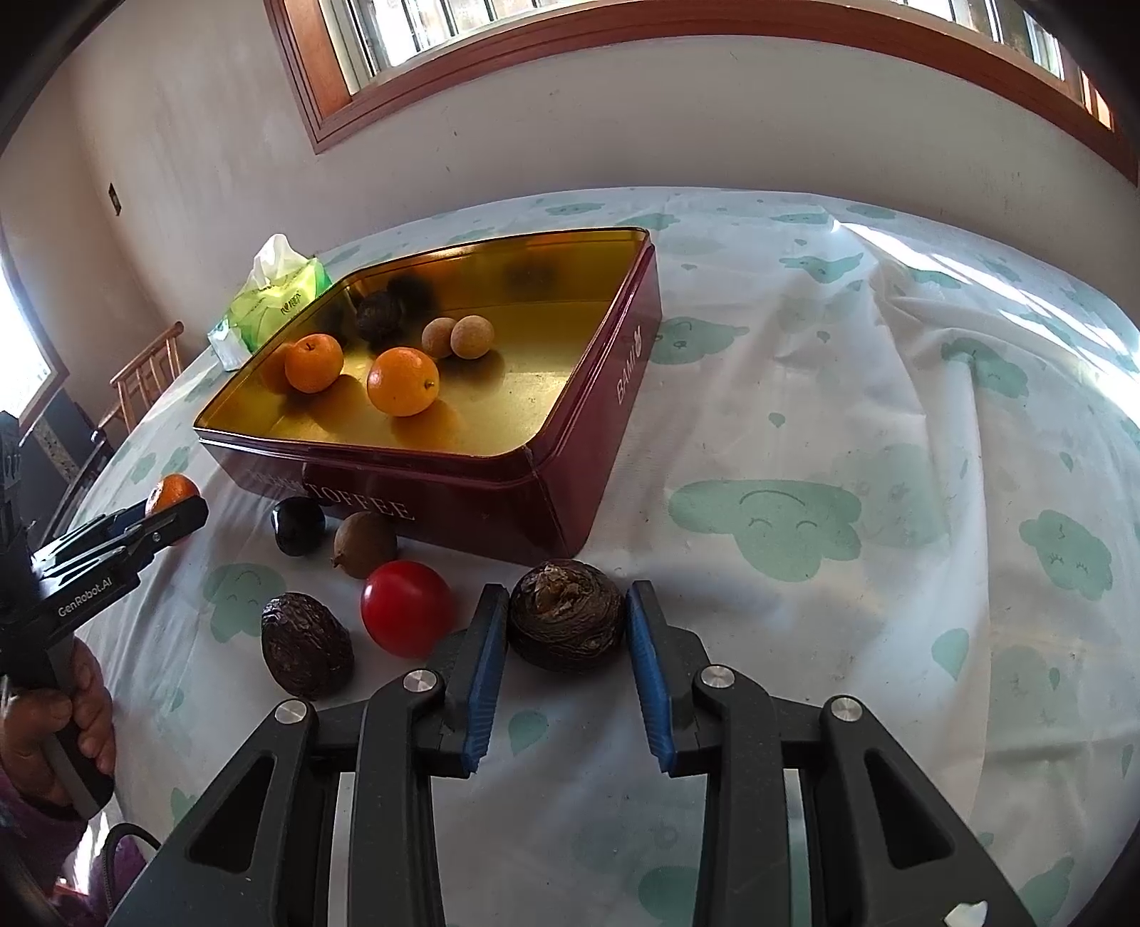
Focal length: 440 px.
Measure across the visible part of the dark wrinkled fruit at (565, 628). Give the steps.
Physical size: about 3.1 cm
Endpoints: (561, 672), (572, 560)
Size in pixels = sqrt((572 - 561)^2 + (672 - 560)^2) = 113 px
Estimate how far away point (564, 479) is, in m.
0.125
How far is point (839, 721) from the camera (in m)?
0.061
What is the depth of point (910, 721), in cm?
7.9
